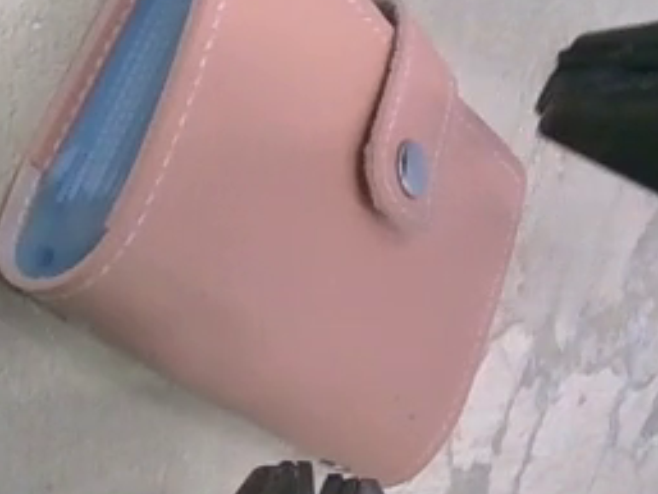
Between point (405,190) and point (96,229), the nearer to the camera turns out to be point (96,229).
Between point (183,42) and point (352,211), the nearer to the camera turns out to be point (183,42).
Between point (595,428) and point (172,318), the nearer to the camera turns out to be point (172,318).
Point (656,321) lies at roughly 38 centimeters from the camera.
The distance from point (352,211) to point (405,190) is 1 centimeter.
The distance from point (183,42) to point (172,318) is 4 centimeters.
